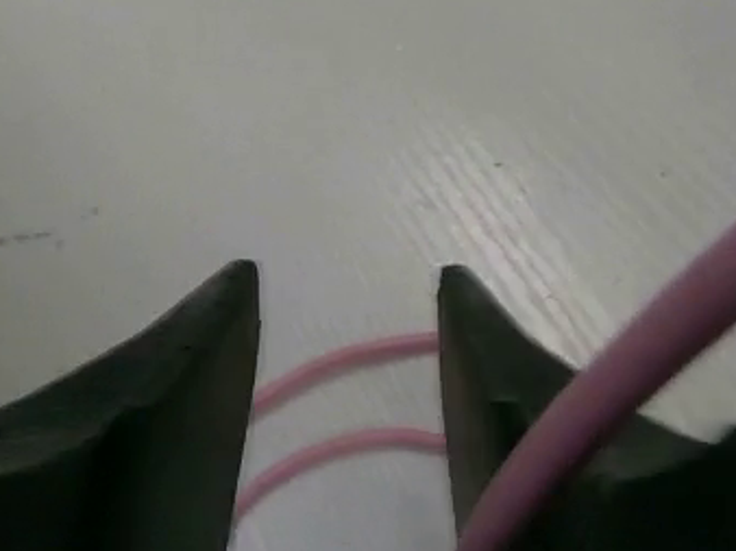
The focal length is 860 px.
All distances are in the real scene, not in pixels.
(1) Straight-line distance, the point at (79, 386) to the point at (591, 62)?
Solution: roughly 19.4 cm
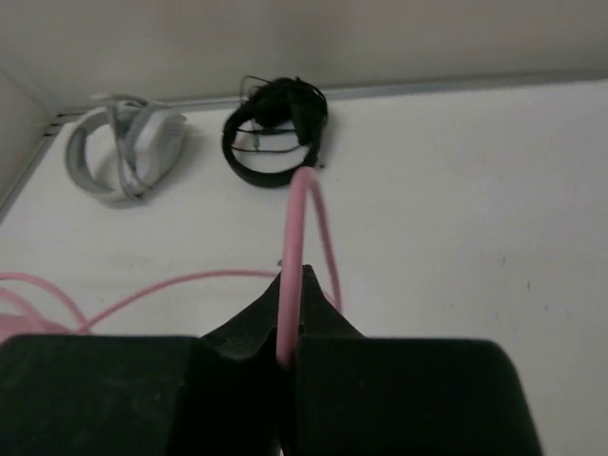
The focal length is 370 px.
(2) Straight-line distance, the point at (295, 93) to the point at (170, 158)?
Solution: roughly 22.7 cm
